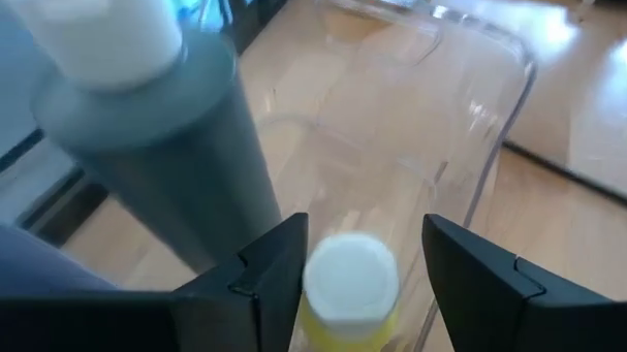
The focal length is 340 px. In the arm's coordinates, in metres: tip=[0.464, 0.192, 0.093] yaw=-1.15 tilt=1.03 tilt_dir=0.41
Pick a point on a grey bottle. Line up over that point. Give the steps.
Grey bottle: pixel (155, 135)
Spot straight below the gripper: (351, 311)
Gap right in the picture ≈ -0.050 m
Gap up in the picture ≈ -0.002 m
Picture right, in the arm's axes = (cos(yaw), sin(yaw)) = (cos(-1.15), sin(-1.15)) = (0.408, -0.913)
Picture up, in the arm's axes = (-sin(yaw), cos(yaw)) = (0.913, 0.408)
Move = gap right * picture right + gap up * picture up = -0.050 * (0.408, -0.913) + (-0.002) * (0.913, 0.408) = (-0.022, 0.045) m
Goal = tip + move = (0.464, 0.192) + (-0.022, 0.045) = (0.442, 0.237) m
Distance to move = sqrt((-0.022)^2 + 0.045^2) = 0.050 m
Lined up before moving (within 0.02 m)? 0.050 >= 0.02, so no
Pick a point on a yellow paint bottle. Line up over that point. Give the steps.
Yellow paint bottle: pixel (349, 289)
Spot straight below the gripper: (351, 311)
Gap right in the picture ≈ -0.007 m
Gap up in the picture ≈ -0.024 m (measured in the arm's xy plane; from this camera angle, the point appears above the landing spot)
Picture right, in the arm's axes = (cos(yaw), sin(yaw)) = (cos(-1.15), sin(-1.15)) = (0.408, -0.913)
Picture up, in the arm's axes = (-sin(yaw), cos(yaw)) = (0.913, 0.408)
Move = gap right * picture right + gap up * picture up = -0.007 * (0.408, -0.913) + (-0.024) * (0.913, 0.408) = (-0.025, -0.003) m
Goal = tip + move = (0.464, 0.192) + (-0.025, -0.003) = (0.439, 0.189) m
Distance to move = sqrt((-0.025)^2 + (-0.003)^2) = 0.025 m
Lined up before moving (within 0.02 m)? 0.025 >= 0.02, so no
